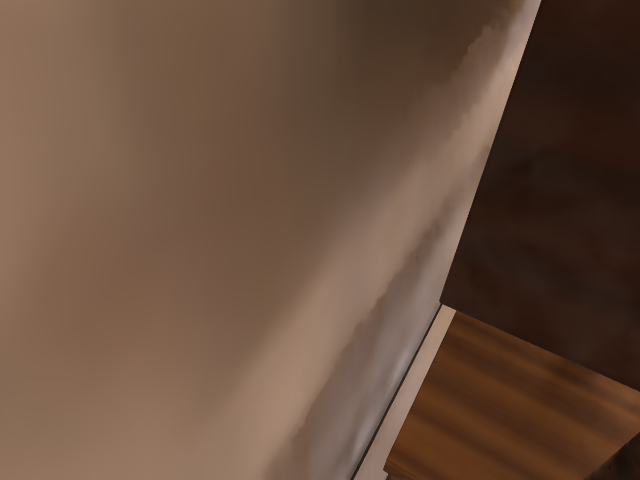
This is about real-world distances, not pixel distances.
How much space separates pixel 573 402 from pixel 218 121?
0.52 metres

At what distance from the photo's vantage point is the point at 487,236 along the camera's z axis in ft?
0.70

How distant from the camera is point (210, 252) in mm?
246

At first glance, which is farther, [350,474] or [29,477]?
[350,474]

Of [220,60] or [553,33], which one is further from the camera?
[220,60]

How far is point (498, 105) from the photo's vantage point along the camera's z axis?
3.670 ft

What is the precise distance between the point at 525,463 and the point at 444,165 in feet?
1.60

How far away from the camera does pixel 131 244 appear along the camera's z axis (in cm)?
19.1

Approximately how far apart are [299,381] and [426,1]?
0.41 meters

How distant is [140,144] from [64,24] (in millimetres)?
51

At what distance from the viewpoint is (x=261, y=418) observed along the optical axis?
16.92 inches

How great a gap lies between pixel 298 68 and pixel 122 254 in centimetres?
14.5

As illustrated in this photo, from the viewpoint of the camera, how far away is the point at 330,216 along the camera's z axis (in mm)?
386

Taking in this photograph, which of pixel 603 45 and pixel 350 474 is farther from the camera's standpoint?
pixel 350 474

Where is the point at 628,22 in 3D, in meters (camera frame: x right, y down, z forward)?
(0.100, -0.071, 0.141)

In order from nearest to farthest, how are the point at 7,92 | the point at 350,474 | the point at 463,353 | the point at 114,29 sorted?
the point at 7,92 → the point at 114,29 → the point at 463,353 → the point at 350,474

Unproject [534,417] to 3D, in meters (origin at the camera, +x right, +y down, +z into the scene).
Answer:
(0.243, 0.201, 0.491)

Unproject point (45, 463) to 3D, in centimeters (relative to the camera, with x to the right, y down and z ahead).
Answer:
(-12.4, 10.1, 19.6)

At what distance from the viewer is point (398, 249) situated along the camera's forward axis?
0.70m

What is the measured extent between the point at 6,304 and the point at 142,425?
0.435 ft

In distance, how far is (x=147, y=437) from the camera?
262 millimetres

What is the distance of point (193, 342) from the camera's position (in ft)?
0.87

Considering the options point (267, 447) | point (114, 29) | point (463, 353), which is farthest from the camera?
point (463, 353)
